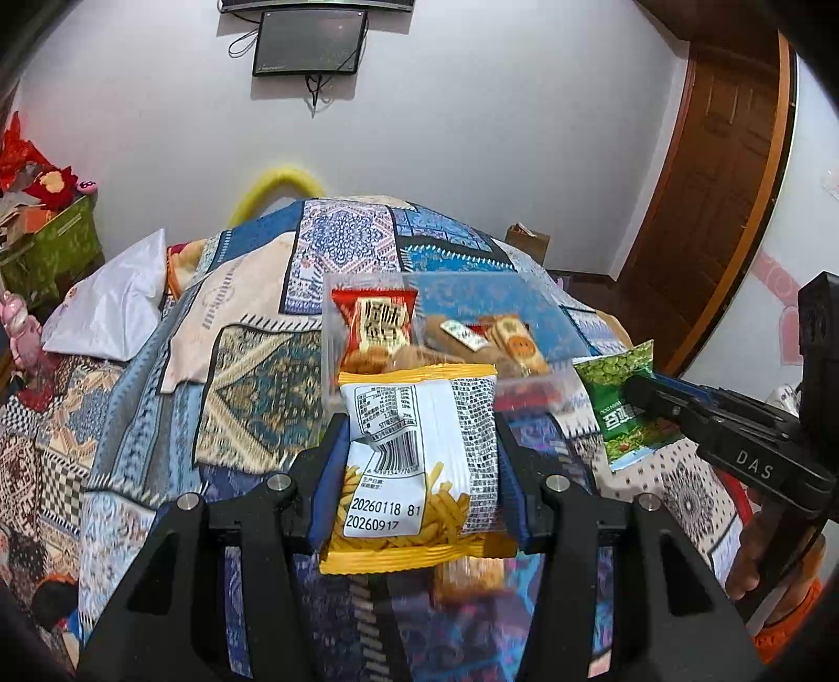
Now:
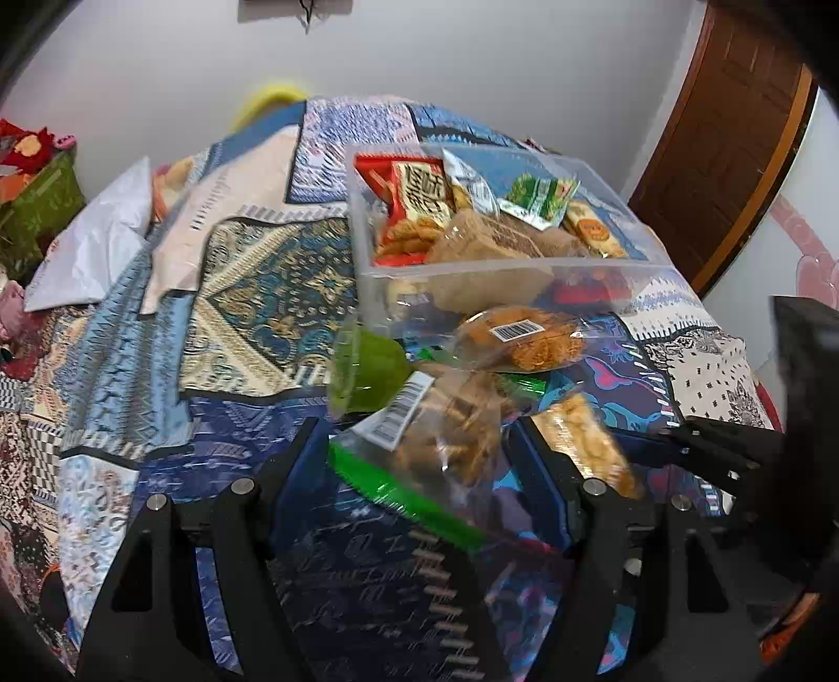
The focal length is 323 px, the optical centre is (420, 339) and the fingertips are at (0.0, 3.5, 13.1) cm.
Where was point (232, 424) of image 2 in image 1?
[232, 489]
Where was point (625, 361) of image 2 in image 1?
[550, 457]
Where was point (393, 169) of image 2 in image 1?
[355, 306]
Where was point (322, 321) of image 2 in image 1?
[302, 420]
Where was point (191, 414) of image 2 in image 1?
[202, 479]
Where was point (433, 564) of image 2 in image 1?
[359, 597]
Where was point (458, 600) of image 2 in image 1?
[376, 625]
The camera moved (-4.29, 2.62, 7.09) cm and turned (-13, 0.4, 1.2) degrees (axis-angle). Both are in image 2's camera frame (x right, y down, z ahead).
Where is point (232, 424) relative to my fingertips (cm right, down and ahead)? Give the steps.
In image 1: (232, 489)
Lens distortion: too large to triangulate
Depth ~ 16.4 cm
Right of the camera ~ -11.2 cm
Down from the camera ~ 5.1 cm
From the fingertips = (right, down, depth) - fingertips = (-11.2, 5.1, 16.4) - (0.0, 3.5, 13.1) = (-11.2, 1.6, 3.3) cm
Would the fingertips close on that exact spot? no
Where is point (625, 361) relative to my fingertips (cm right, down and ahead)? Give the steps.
In image 1: (550, 457)
Lens distortion: too large to triangulate
Depth ~ 21.9 cm
Right of the camera ~ 16.3 cm
Down from the camera ~ 1.8 cm
From the fingertips = (right, down, depth) - fingertips = (16.3, 1.8, 21.9) - (0.0, 3.5, 13.1) = (16.3, -1.7, 8.8) cm
Would the fingertips close on that exact spot? no
